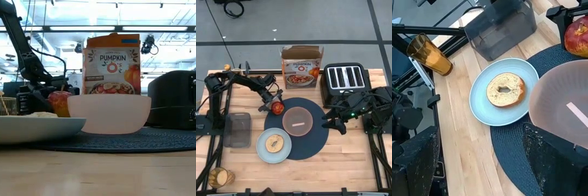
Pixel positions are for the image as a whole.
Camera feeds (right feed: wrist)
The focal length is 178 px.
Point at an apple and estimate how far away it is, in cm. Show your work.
Location: (586, 36)
Opposite edges: (581, 56), (587, 15)
Size in pixels = sqrt((587 - 581)^2 + (56 - 15)^2) = 41 px
Real size ≈ 7.7 cm
Depth = focal length * real size / size in pixels = 178 * 7.7 / 41 = 33.4 cm
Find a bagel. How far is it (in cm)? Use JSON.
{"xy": [505, 89], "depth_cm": 46.6}
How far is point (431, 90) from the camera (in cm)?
68.2
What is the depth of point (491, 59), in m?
0.56
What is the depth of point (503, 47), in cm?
53.6
